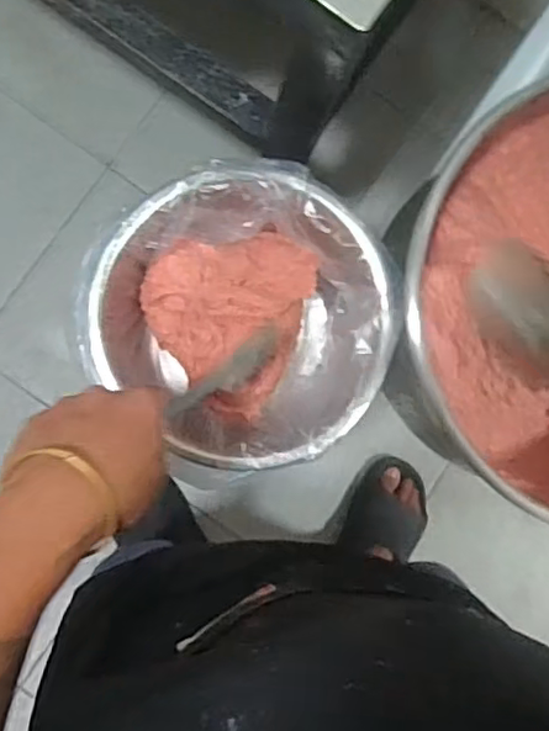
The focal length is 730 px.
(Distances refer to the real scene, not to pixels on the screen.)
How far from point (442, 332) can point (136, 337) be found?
0.337 meters

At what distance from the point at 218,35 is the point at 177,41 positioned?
0.166 feet

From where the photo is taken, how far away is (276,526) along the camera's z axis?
1270mm

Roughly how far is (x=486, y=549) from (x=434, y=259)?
2.281ft

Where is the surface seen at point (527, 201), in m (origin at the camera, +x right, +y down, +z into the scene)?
(0.283, -0.184, 0.807)

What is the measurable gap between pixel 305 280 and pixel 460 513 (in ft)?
2.318

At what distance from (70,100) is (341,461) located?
82.1 cm

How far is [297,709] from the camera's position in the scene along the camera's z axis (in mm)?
253

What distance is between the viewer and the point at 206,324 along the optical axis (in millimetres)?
703

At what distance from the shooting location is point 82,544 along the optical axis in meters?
0.407

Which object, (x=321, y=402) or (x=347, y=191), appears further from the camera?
(x=347, y=191)

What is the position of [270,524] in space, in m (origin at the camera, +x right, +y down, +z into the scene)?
(-0.006, 0.270, 1.272)

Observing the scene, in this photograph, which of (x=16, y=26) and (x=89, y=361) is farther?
(x=16, y=26)

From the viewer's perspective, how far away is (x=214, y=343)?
2.315ft

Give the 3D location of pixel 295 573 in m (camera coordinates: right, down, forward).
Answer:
(0.015, 0.144, 0.519)

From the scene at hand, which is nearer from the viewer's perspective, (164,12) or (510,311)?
(510,311)

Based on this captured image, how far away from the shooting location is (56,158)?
4.390 feet

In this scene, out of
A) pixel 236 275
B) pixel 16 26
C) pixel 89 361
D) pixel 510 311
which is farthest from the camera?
pixel 16 26

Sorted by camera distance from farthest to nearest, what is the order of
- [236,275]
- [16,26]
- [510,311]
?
[16,26] → [236,275] → [510,311]

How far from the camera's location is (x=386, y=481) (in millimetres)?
1265

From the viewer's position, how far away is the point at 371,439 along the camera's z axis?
4.197 feet

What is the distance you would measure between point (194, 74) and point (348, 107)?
1.660 feet

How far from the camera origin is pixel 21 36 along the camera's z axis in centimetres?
129.6
